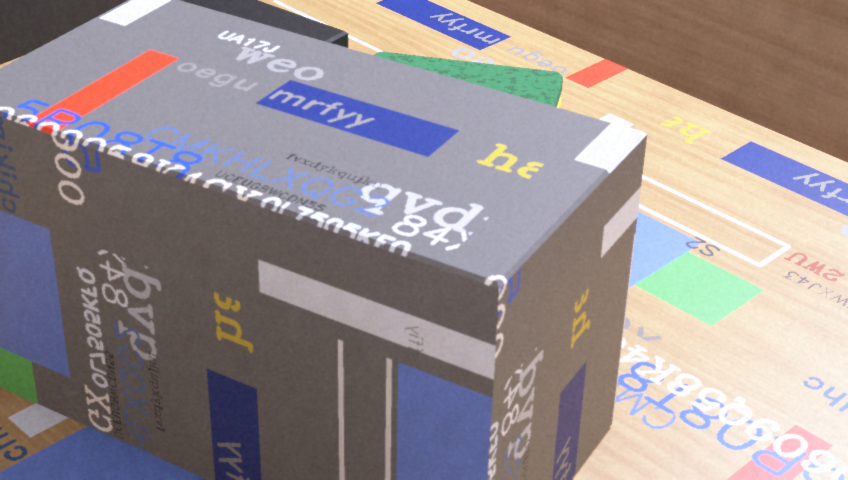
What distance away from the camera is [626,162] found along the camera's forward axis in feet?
0.961

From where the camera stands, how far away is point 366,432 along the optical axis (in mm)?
288

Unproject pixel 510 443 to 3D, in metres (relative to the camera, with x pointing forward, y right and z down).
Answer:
(0.282, 0.016, 0.039)

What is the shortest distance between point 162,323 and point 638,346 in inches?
4.89

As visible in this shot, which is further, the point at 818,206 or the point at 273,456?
the point at 818,206

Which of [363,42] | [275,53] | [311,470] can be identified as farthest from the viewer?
[363,42]

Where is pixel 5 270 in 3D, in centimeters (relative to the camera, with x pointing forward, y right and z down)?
(32.4, -9.2, 0.7)

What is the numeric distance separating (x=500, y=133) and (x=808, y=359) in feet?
0.380

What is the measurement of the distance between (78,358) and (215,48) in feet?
0.245

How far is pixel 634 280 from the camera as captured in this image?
391mm

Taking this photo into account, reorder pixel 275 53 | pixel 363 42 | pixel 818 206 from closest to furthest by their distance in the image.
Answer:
pixel 275 53, pixel 818 206, pixel 363 42

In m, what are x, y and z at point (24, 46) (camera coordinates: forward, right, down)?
(0.492, -0.133, -0.064)

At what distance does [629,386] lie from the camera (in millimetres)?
353

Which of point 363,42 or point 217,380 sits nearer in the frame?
point 217,380

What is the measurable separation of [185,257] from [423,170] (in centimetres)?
5.0

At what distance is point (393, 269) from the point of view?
0.263 metres

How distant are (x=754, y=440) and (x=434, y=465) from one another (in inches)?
3.64

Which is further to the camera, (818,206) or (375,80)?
(818,206)

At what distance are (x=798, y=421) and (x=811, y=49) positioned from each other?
0.428 meters

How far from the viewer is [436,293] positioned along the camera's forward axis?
26.1 centimetres

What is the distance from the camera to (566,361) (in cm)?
29.7

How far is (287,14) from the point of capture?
1.432 feet

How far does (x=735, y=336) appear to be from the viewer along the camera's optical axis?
1.218 feet
